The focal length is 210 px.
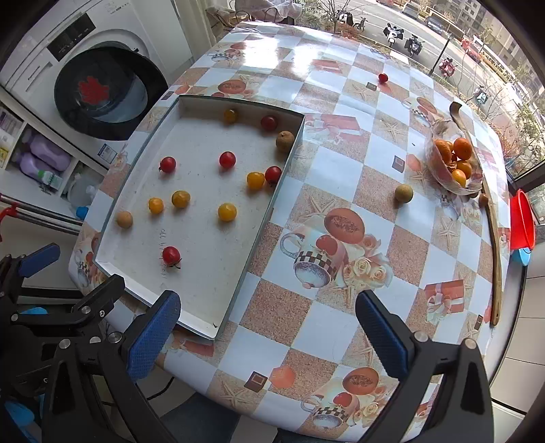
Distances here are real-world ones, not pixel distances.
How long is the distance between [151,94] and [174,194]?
547 mm

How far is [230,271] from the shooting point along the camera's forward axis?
0.237 m

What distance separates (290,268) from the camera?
23.8cm

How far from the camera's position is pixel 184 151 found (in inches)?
10.85

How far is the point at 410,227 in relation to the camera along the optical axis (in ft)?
0.771

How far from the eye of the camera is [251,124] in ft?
0.911

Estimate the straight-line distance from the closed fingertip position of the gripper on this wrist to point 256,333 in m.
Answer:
0.125

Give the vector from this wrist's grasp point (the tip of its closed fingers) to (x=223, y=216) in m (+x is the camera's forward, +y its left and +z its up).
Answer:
(0.106, 0.051, 0.055)

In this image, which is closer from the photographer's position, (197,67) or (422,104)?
(422,104)

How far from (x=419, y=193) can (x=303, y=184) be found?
0.178 meters

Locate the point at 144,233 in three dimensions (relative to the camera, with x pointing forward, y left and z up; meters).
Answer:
(0.253, 0.169, 0.000)

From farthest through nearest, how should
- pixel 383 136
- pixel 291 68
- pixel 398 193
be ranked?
pixel 291 68 → pixel 383 136 → pixel 398 193

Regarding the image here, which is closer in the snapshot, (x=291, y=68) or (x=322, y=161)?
(x=322, y=161)

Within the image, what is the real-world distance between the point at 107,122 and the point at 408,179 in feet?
3.275

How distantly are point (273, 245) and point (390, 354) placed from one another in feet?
0.613

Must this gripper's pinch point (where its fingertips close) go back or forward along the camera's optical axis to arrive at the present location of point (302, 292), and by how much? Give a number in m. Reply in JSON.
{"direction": "forward", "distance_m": 0.102}

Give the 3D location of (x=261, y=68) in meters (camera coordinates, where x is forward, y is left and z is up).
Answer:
(0.310, 0.012, 0.314)

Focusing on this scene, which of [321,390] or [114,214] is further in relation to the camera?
[114,214]

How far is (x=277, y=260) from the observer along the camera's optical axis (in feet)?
0.789

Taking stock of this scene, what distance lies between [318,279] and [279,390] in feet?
0.486

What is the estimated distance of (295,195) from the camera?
0.254 meters

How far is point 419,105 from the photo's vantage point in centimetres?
27.6

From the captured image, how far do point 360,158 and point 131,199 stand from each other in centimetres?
34.0

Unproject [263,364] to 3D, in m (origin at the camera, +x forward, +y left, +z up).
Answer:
(0.214, 0.004, -0.156)

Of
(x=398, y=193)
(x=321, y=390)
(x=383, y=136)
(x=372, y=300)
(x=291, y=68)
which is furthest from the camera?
(x=291, y=68)

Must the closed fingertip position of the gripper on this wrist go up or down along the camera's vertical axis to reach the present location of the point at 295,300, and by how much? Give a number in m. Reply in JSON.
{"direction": "down", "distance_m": 0.041}

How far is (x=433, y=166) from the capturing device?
22.3cm
